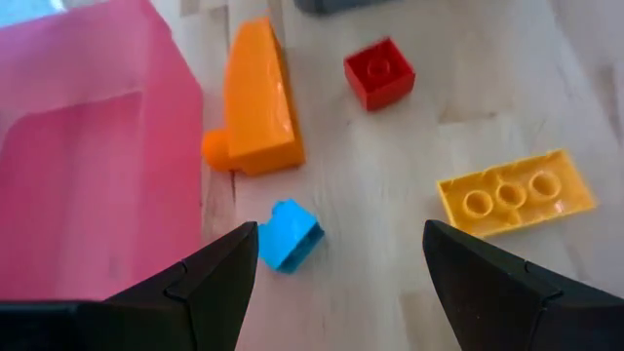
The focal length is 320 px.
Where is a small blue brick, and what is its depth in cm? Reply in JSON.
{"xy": [290, 234], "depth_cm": 15.4}
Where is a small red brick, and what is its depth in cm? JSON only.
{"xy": [379, 72], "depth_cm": 18.8}
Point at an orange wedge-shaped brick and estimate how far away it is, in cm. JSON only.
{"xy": [258, 101], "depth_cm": 18.2}
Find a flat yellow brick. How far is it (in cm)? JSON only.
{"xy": [516, 191], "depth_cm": 15.2}
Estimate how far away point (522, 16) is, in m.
0.205
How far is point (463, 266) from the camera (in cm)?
8.2
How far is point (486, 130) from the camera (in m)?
0.185
